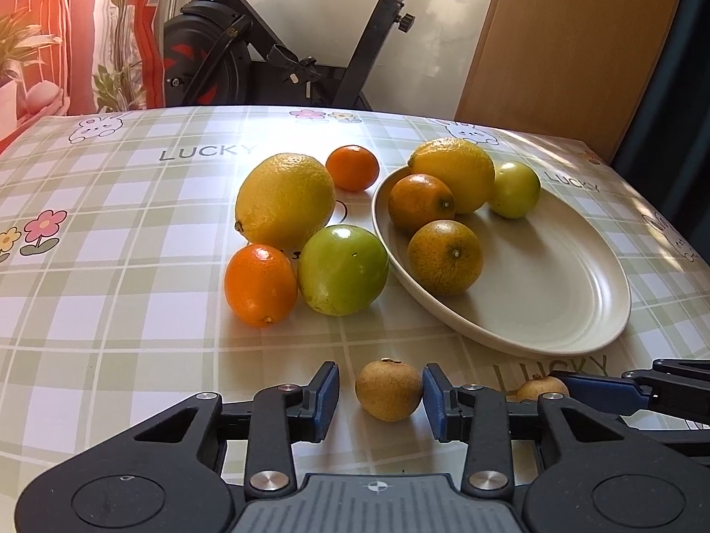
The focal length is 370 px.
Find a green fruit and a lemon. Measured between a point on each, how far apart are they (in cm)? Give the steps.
Green fruit: at (343, 269), depth ~ 17.0 cm
Lemon: at (456, 174), depth ~ 23.8 cm
Difference in the image plane ~ 9.5 cm
Depth difference = 23.8 - 17.0 = 6.8 cm
Straight-line distance = sqrt(difference in the image plane**2 + depth difference**2) = sqrt(9.5**2 + 6.8**2) = 11.7 cm
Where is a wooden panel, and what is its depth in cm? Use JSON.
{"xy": [560, 37], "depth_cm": 45.3}
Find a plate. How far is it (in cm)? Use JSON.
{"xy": [550, 286], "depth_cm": 24.0}
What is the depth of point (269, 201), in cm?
18.3
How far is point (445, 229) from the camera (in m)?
0.19
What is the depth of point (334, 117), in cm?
38.5
